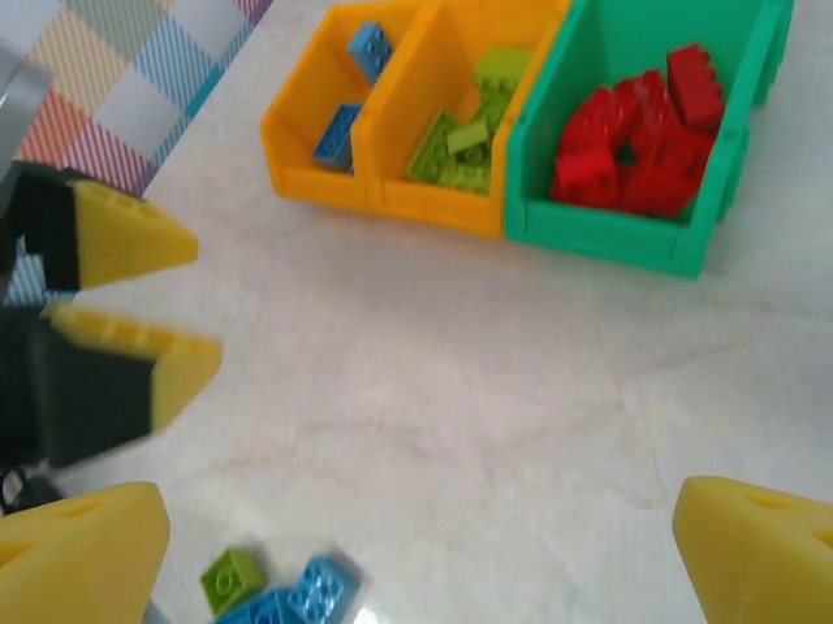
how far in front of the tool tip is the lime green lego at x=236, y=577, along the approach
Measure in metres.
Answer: 0.162
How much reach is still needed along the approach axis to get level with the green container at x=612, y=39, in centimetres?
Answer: 33.9
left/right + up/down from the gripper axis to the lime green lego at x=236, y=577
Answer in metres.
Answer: left 0.121, down 0.242
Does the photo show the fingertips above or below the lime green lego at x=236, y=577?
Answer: Above.
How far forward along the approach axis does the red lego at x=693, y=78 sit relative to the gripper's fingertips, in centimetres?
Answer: 28.9
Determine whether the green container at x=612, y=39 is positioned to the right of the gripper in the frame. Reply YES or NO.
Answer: YES.
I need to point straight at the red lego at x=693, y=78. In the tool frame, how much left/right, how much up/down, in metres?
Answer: right 0.177, up 0.065
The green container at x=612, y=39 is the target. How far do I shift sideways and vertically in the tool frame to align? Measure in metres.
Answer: right 0.139, up 0.088
